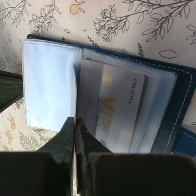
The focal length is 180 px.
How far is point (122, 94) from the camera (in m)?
0.135
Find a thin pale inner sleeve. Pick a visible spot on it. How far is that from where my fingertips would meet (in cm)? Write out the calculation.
Where the fingertips would meet: pixel (75, 120), depth ≈ 14.9 cm
Thin pale inner sleeve: pixel (48, 89), depth ≈ 17.8 cm
Forward = object depth − fingertip depth = 17.8 − 14.9 = 2.9 cm
Right of the fingertips ≈ -2.7 cm
Down from the fingertips ≈ -2.7 cm
Distance = √(forward² + right² + down²) = √(2.9² + (-2.7)² + (-2.7)²) = 4.8 cm
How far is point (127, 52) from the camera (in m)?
0.131
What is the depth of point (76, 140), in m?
0.100
